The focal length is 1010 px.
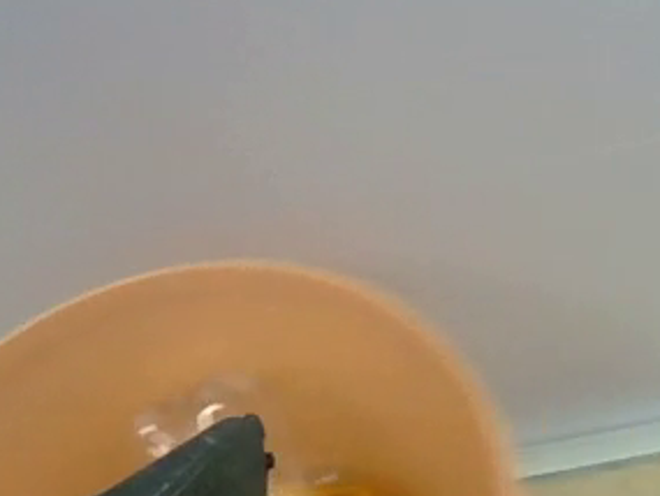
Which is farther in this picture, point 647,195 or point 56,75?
point 647,195

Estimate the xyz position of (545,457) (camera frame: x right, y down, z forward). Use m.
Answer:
(0.130, 0.126, 0.587)

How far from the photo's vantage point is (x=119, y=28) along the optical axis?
38.7 centimetres

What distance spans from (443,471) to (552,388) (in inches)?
6.77

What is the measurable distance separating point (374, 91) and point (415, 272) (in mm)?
109

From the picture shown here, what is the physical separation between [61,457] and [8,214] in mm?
104

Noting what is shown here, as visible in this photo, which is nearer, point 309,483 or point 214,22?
point 214,22

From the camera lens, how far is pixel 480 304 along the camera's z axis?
505mm

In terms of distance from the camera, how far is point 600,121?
42.1 centimetres

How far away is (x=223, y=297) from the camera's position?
413 millimetres

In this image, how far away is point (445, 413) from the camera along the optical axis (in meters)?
0.37

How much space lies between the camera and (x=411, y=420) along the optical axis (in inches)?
16.08

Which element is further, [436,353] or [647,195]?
[647,195]

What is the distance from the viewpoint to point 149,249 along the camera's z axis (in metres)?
0.47

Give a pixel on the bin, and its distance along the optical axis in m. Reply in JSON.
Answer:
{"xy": [478, 446], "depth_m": 0.345}

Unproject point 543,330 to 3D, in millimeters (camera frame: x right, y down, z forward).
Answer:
(114, 43, 522)

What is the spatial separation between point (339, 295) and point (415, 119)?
3.32 inches

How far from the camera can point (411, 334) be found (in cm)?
36.8
